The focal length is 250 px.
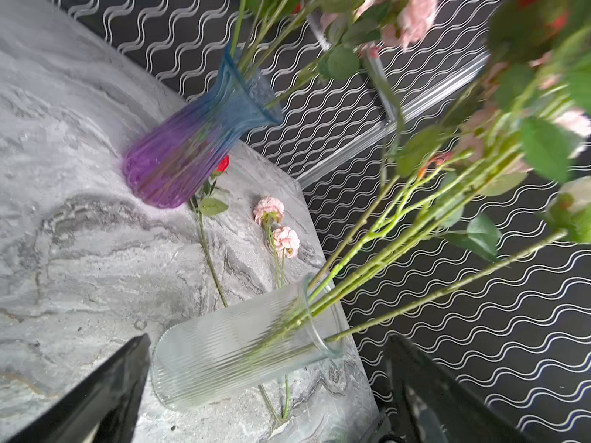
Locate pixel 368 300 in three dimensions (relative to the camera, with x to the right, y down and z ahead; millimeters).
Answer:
(221, 225, 811)

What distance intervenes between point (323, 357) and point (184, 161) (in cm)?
26.1

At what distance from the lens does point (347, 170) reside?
37.60 inches

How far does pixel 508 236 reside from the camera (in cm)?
67.0

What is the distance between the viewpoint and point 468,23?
679 mm

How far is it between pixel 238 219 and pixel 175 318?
0.249m

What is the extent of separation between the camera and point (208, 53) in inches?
20.34

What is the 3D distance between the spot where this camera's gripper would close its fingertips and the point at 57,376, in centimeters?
23.0

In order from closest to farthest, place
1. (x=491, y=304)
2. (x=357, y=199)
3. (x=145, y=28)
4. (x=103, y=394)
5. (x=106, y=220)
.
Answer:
(x=103, y=394) < (x=106, y=220) < (x=145, y=28) < (x=491, y=304) < (x=357, y=199)

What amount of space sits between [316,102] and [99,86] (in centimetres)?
55.1

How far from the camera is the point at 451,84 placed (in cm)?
81.2

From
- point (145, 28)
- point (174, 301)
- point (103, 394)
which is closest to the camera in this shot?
point (103, 394)

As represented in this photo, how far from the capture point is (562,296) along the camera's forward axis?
0.607m

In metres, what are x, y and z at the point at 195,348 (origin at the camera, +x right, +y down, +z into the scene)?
(-0.105, 0.122, 0.253)

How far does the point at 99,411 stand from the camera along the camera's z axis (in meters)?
0.066

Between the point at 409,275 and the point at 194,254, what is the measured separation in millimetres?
628

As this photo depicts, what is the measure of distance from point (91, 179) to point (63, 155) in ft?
0.122

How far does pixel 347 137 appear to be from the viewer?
905 mm

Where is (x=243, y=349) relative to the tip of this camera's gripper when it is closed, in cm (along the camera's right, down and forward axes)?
(-3.9, 6.7, 14.1)

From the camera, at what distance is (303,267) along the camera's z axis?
688 mm

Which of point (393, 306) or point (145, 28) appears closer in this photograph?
point (145, 28)

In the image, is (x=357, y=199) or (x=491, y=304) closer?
(x=491, y=304)

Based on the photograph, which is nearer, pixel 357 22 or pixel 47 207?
pixel 47 207

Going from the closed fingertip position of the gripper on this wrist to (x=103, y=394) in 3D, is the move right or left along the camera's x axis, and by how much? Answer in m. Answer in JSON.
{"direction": "left", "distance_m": 0.043}

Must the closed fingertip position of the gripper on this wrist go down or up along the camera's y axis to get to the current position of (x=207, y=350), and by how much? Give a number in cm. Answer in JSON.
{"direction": "down", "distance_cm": 7.6}

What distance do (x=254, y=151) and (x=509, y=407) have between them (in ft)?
2.755

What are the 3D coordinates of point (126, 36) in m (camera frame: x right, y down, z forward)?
(-0.330, -0.338, 0.434)
